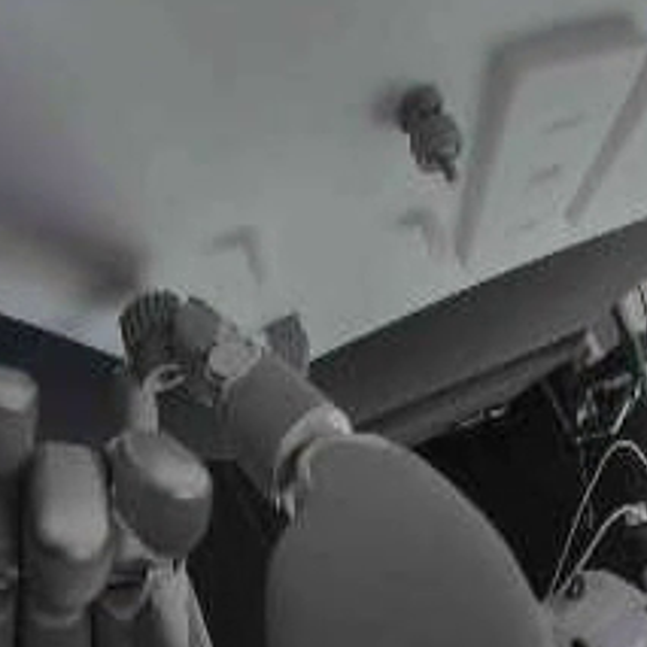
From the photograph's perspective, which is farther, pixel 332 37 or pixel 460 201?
pixel 460 201

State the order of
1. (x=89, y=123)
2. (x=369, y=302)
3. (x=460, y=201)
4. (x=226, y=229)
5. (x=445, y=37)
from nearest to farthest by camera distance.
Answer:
(x=89, y=123), (x=445, y=37), (x=226, y=229), (x=460, y=201), (x=369, y=302)

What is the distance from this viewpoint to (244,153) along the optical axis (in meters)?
0.11

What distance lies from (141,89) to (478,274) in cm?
21.6

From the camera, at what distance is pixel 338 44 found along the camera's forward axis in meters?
0.09

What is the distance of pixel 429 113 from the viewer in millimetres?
111

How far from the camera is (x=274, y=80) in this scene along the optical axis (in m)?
0.09

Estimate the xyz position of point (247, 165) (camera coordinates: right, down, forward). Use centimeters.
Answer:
(-2.0, -3.6, 11.3)

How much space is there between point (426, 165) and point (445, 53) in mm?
25

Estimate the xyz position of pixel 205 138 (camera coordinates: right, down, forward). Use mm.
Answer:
(-28, -38, 99)

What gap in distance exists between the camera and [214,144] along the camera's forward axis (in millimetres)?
102

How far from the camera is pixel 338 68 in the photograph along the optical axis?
9.8 cm

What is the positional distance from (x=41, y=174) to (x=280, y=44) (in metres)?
0.06

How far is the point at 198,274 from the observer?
14.6cm

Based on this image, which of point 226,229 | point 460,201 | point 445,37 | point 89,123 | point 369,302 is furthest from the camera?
point 369,302

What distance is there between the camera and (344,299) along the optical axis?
0.712 ft

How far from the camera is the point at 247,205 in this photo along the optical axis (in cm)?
12.7

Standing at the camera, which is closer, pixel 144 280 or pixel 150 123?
pixel 150 123

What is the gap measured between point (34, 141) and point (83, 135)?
11 millimetres

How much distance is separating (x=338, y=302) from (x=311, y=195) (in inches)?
3.39

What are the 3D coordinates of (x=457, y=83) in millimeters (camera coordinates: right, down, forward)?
(40, -56, 114)

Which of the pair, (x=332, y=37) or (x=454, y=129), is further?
(x=454, y=129)

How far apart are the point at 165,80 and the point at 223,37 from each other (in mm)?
14
